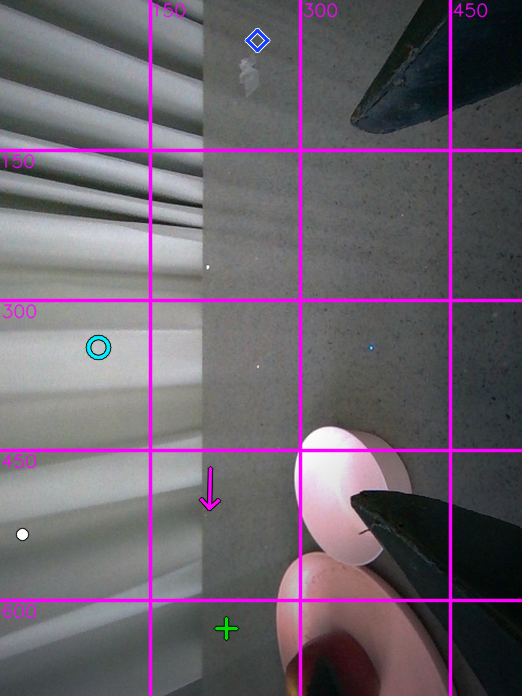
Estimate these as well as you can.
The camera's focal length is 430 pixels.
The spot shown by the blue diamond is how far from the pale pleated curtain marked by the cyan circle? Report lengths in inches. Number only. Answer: 18.6
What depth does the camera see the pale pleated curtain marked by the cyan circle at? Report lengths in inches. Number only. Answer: 24.2
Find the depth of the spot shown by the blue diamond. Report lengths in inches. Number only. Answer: 22.7
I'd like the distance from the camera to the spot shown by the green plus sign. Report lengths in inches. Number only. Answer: 25.5
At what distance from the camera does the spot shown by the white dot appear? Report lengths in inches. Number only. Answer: 23.1
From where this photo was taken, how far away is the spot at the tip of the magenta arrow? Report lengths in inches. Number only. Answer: 27.7
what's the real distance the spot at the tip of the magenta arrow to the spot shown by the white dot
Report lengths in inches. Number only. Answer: 10.6
